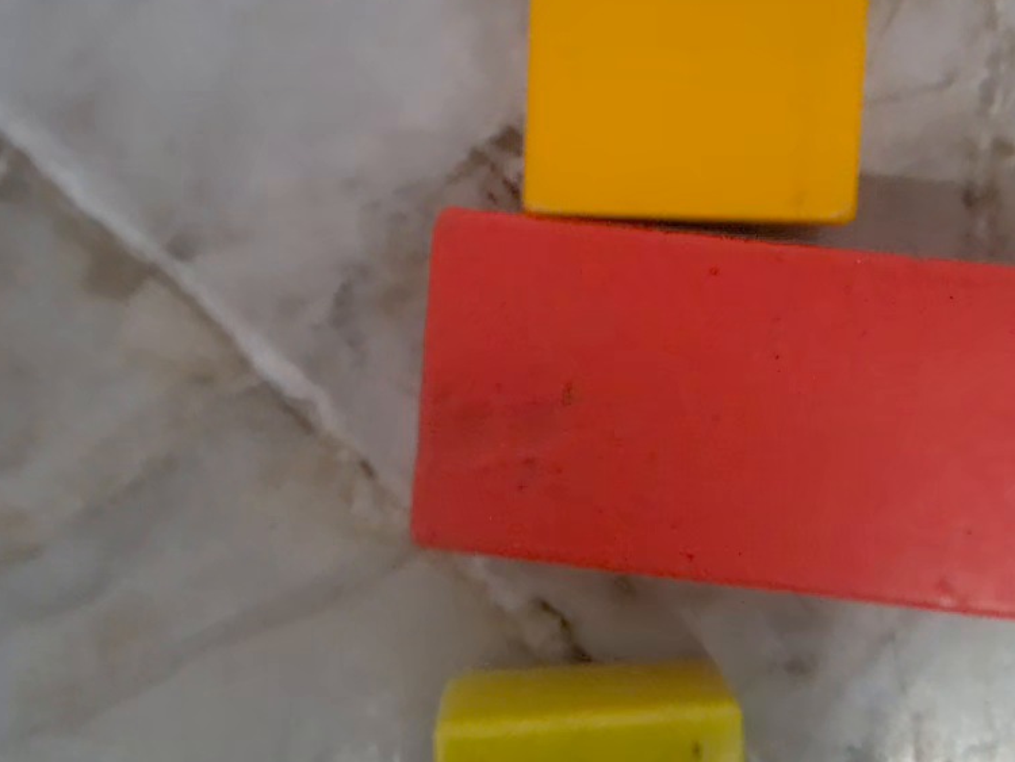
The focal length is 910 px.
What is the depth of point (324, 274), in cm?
9.8
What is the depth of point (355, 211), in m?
0.097
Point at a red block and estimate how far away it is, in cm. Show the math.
Location: (709, 410)
Opposite edges: (741, 585), (779, 244)
Size in the image = √((779 − 741)² + (585 − 244)²) = 343 px
Actual size ≈ 3.0 cm
Distance from the camera = focal length × actual size ÷ size in the image = 910 × 3.0 ÷ 343 = 8.0 cm
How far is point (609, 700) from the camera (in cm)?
8.5
